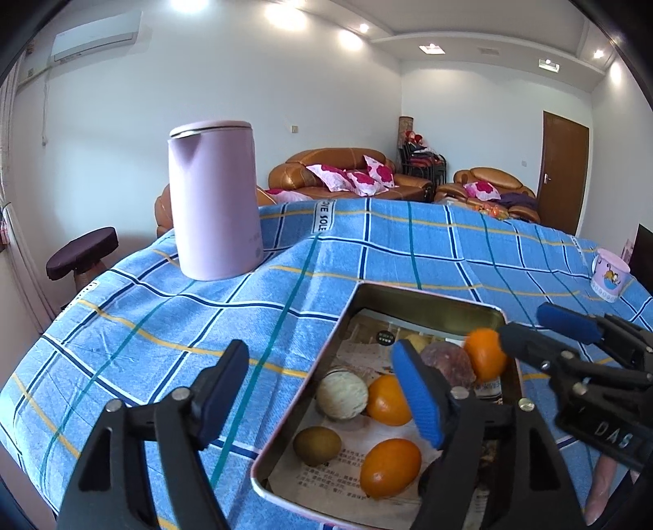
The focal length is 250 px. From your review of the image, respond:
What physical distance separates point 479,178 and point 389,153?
157.9 cm

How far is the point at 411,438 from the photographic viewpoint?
14.1 centimetres

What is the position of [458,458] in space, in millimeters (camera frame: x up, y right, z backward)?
(-49, 38, -47)

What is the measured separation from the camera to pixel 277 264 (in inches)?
13.58

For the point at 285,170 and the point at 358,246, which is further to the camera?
the point at 285,170

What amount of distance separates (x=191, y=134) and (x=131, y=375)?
0.888ft

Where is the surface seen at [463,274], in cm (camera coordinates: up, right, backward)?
(0.6, 21.4, -32.6)

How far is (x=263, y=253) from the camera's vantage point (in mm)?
410

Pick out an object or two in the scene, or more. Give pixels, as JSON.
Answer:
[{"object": "brown wooden door", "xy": [565, 171]}]

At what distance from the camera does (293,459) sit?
13.1 cm

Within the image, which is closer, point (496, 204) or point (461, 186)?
point (496, 204)

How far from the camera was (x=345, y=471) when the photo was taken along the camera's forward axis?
0.407 ft

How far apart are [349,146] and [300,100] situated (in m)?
1.027

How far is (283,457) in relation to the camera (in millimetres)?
133

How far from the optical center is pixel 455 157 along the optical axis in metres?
3.378

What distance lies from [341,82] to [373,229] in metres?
3.328

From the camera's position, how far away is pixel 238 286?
1.032 ft

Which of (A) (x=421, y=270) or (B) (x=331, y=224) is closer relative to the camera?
(A) (x=421, y=270)
